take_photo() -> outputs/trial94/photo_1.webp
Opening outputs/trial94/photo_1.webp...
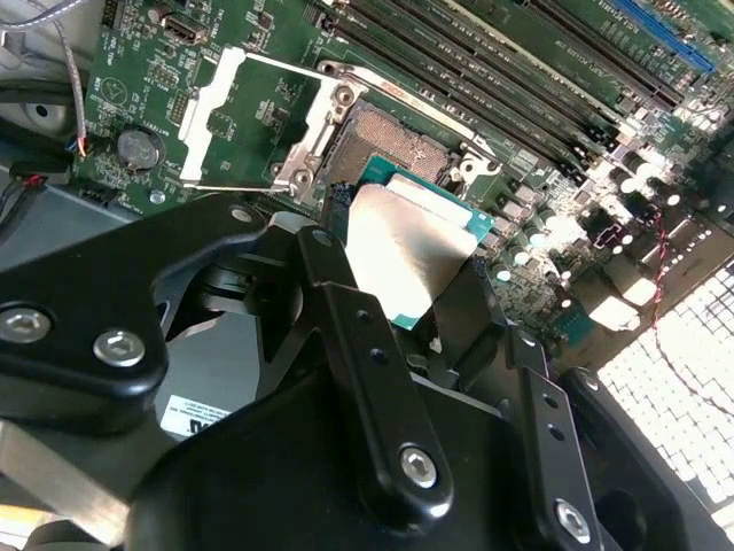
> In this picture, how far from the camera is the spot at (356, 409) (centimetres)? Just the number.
6.8
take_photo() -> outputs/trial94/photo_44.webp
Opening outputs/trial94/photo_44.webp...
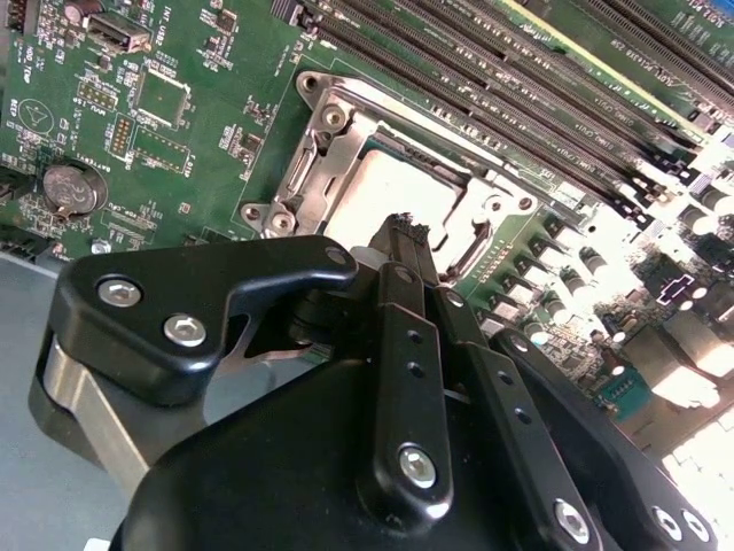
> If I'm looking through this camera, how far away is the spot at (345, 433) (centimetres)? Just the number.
7.4
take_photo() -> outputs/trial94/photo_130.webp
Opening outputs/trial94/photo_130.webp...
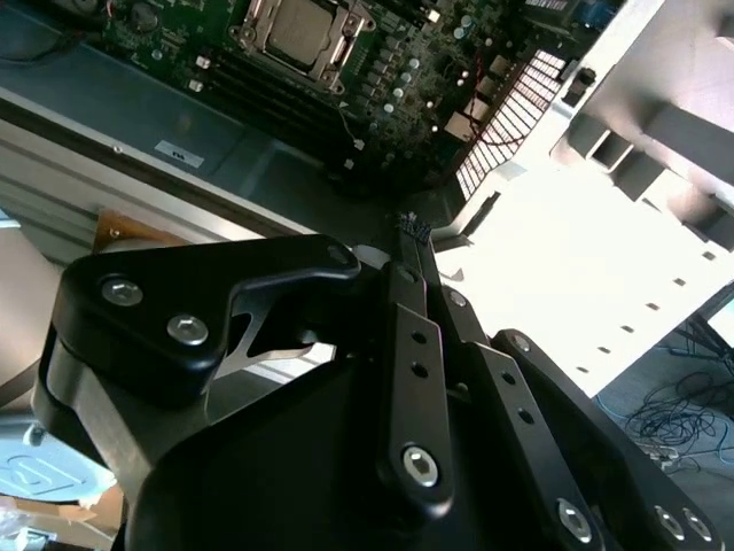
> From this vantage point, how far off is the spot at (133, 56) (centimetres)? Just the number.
37.6
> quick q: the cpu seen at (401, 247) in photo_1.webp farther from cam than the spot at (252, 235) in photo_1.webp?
yes
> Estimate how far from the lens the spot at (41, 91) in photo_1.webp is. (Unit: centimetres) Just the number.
22.5
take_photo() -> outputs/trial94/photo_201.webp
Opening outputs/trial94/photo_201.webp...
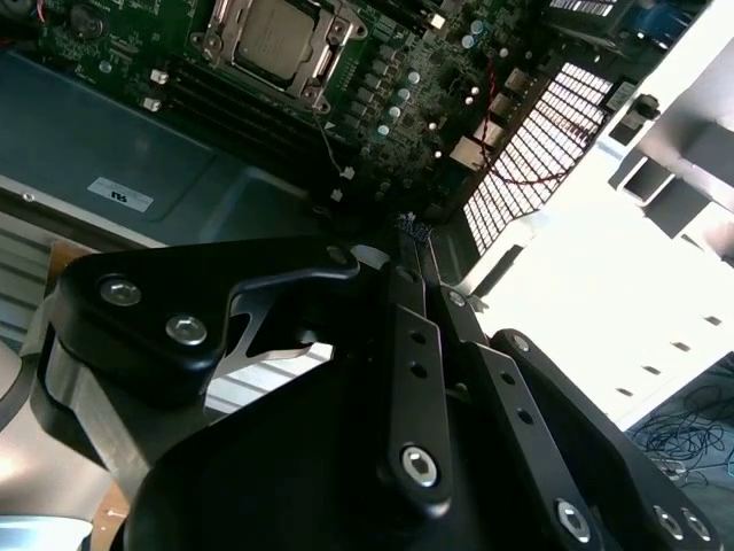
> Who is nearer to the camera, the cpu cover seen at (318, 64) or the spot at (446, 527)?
spot at (446, 527)
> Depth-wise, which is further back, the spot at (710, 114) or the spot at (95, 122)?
spot at (710, 114)
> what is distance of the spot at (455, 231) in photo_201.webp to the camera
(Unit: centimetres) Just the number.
31.6
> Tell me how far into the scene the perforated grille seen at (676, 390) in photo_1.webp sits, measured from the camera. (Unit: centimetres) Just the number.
21.8
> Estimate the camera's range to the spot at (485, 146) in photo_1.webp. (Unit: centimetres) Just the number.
22.6
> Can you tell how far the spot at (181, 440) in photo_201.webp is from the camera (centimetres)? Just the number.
6.8
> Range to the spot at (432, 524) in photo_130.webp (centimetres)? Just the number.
6.4
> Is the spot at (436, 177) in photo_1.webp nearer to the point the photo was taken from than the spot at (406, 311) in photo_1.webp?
no
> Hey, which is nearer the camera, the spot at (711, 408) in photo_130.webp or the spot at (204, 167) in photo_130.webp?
spot at (204, 167) in photo_130.webp
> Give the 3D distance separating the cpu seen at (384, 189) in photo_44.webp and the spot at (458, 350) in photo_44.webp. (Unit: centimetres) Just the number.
8.3
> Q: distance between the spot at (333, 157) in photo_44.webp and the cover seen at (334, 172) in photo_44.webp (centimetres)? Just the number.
0.6
